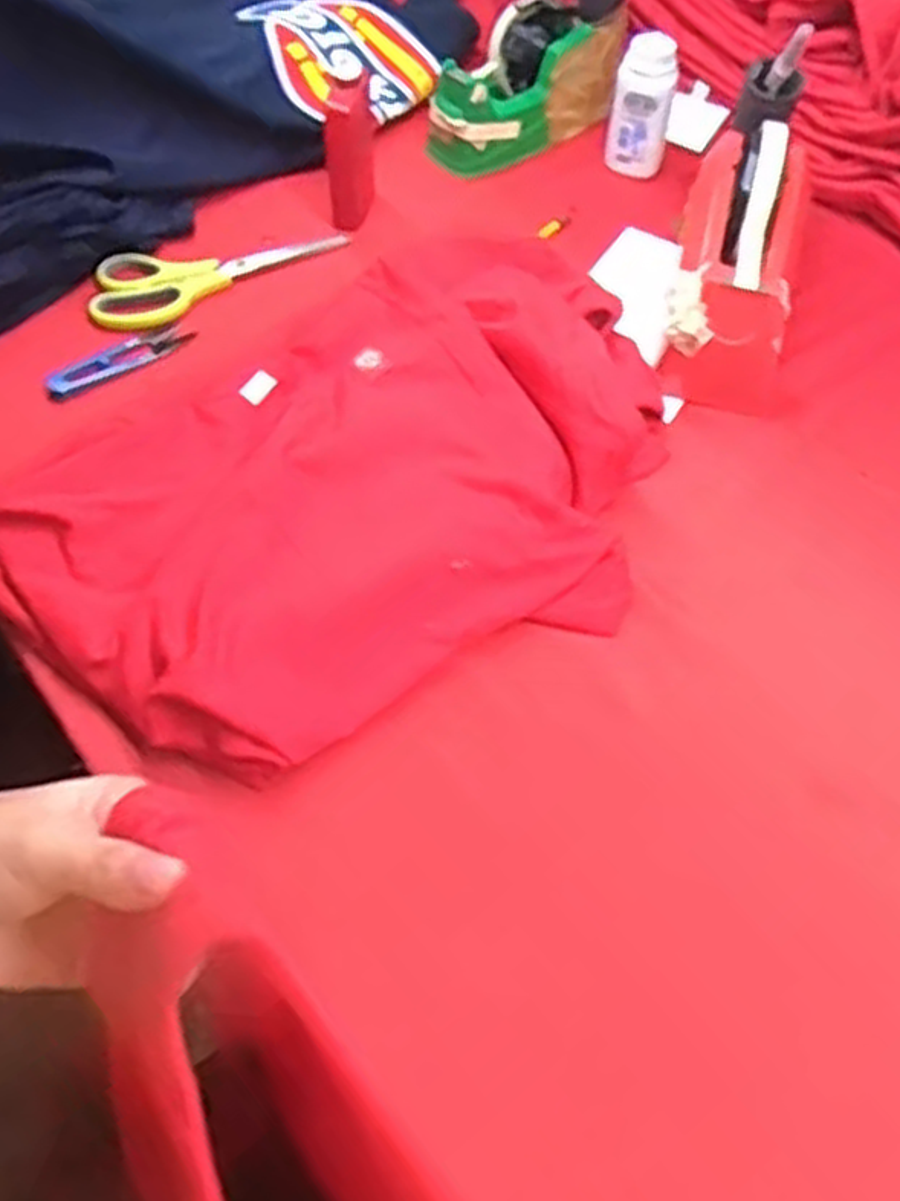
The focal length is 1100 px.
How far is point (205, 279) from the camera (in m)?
0.780
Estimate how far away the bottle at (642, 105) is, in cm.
83.8
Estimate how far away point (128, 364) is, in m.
0.727
